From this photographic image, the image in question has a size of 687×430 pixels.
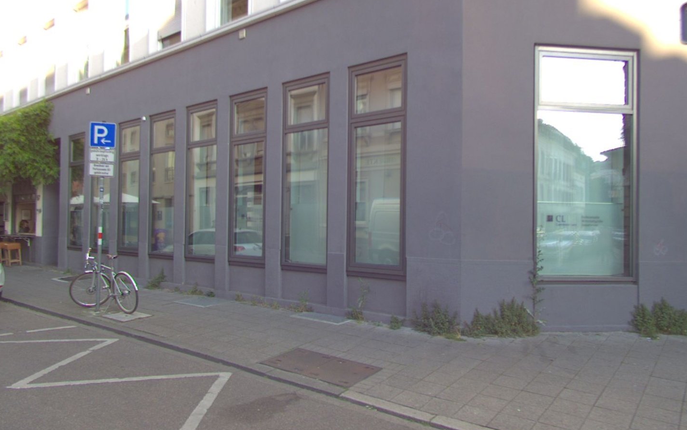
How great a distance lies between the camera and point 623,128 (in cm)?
706

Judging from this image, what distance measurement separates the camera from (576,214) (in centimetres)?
683

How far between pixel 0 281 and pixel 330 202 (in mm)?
6658

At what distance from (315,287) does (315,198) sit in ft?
4.99

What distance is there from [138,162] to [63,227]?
435 centimetres

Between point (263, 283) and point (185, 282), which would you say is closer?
point (263, 283)

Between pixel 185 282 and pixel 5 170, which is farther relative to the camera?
pixel 5 170

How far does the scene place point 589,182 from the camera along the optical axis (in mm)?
7005

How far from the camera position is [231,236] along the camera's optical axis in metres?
9.26

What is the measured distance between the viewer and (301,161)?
8.70 meters

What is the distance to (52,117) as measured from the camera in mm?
14413

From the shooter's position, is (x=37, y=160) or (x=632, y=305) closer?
(x=632, y=305)

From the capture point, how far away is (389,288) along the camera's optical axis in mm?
7047

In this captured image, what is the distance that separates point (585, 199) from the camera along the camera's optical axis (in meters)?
7.00

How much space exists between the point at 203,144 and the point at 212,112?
4.02 ft

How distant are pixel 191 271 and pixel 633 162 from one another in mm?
8114

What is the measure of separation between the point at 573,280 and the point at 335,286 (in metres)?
3.41

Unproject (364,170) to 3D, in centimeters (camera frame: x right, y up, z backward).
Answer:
(34, 71, -781)

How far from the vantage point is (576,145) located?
22.8 ft

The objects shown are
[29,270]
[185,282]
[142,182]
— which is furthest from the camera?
[29,270]

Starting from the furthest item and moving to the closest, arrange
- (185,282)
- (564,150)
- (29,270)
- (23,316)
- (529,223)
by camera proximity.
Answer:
(29,270) → (185,282) → (23,316) → (564,150) → (529,223)

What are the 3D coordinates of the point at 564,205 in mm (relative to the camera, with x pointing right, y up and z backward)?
(3124, 126, -6830)

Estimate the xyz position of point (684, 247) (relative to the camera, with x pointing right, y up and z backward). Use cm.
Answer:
(471, -44, -669)
